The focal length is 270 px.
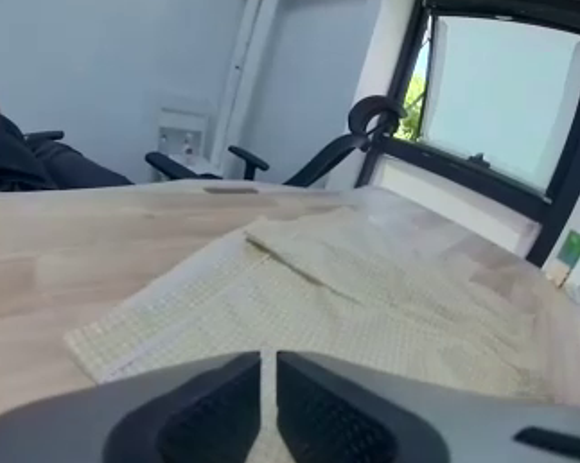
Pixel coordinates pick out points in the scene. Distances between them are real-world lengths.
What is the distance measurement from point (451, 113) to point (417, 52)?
1.239 ft

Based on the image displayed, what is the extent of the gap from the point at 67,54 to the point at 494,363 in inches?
77.85

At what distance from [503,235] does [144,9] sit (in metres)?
2.205

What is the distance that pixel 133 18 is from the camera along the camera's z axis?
1.165 m

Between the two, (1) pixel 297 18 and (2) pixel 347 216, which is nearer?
(2) pixel 347 216

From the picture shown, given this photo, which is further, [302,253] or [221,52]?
[221,52]

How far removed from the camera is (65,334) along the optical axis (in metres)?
0.146

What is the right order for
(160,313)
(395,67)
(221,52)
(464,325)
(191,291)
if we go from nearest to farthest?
(160,313) < (191,291) < (464,325) < (395,67) < (221,52)

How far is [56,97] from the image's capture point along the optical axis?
1099 mm

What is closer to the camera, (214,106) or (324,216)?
(324,216)

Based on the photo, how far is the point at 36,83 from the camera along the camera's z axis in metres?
0.989

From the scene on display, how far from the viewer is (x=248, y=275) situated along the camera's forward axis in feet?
0.908

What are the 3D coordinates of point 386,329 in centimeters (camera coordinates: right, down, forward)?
(9.7, 9.8, 25.7)

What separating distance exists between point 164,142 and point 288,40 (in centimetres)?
96.1

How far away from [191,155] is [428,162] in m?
1.301

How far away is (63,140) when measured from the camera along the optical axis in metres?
1.226

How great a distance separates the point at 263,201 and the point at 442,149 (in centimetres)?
135.4

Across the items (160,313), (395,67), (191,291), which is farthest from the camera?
(395,67)

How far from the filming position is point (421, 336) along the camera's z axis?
0.850 ft

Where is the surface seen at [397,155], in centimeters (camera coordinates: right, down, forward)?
(55.5, -38.7, 131.6)

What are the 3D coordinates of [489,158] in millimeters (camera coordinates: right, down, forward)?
(1042, -368, 1223)

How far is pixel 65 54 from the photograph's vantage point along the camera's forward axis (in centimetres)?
102.6

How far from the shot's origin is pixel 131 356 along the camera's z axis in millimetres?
155
